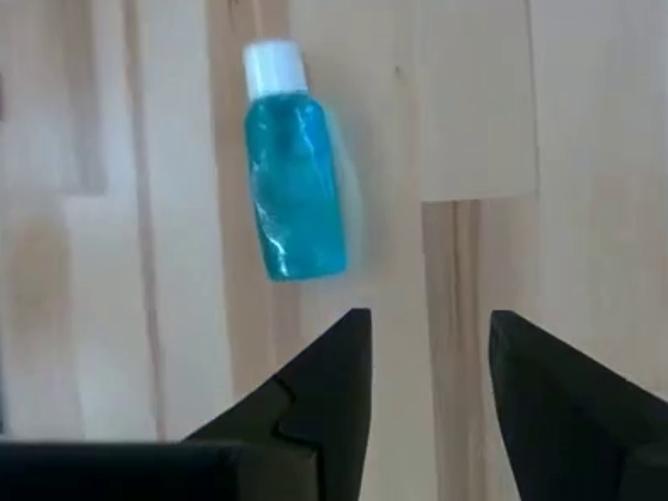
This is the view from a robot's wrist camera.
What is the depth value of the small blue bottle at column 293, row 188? 20.9 centimeters
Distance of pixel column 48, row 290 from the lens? 28.7 centimeters
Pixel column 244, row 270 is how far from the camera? 24.2 centimeters
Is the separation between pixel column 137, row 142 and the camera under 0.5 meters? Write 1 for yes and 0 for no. 1
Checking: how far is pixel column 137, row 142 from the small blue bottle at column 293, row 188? 9.3 centimeters
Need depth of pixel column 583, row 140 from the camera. 18.5 centimeters
